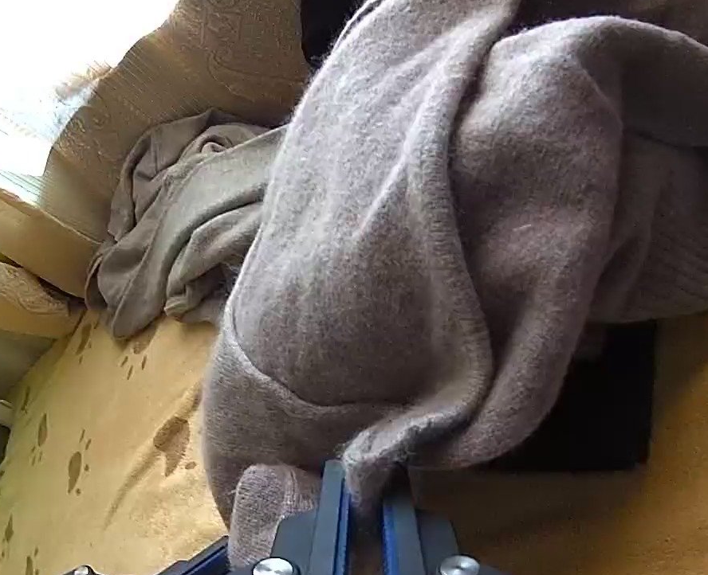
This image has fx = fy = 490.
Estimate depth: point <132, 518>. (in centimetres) 29.8
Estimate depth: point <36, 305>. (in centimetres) 48.2
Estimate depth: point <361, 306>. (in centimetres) 12.1
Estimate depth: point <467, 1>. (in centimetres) 15.0
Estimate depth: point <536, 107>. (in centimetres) 10.2
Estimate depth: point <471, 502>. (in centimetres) 16.5
